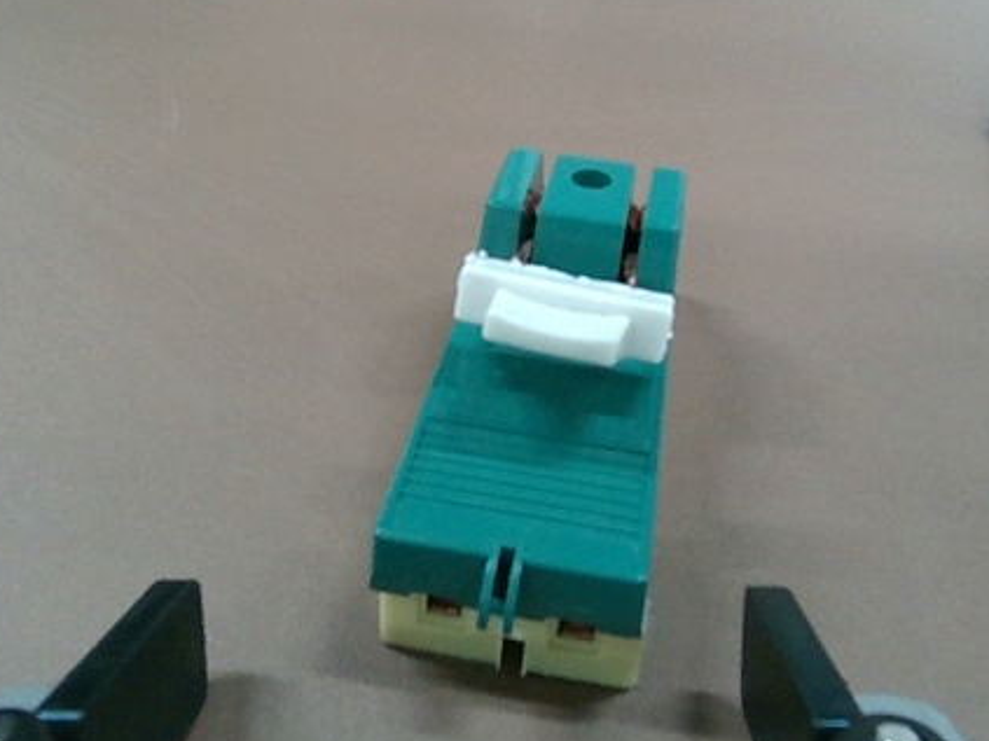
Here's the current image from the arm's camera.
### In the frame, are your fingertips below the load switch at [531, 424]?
yes

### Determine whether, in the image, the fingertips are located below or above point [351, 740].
above

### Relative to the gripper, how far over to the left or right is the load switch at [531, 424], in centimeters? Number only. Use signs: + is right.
1.0

